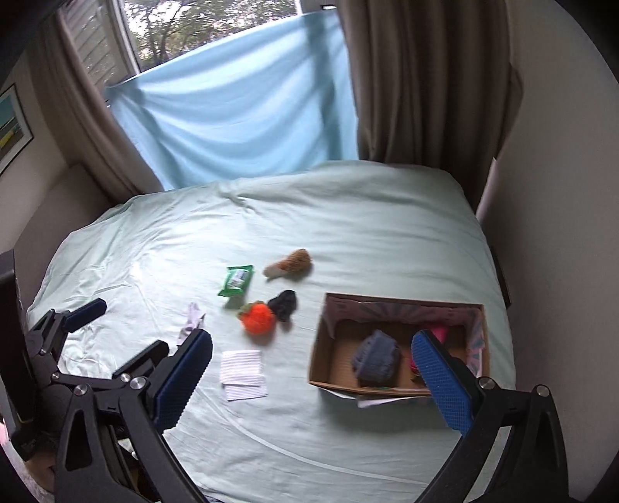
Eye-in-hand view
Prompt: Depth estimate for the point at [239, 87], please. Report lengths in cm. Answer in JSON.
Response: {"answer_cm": 74}

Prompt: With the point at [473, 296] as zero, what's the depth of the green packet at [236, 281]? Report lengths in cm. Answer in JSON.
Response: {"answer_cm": 12}

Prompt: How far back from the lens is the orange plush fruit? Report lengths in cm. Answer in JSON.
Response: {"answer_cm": 48}

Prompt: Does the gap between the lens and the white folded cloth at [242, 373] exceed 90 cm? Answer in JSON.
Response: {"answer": false}

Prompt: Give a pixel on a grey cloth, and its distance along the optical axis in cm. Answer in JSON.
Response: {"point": [190, 321], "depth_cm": 55}

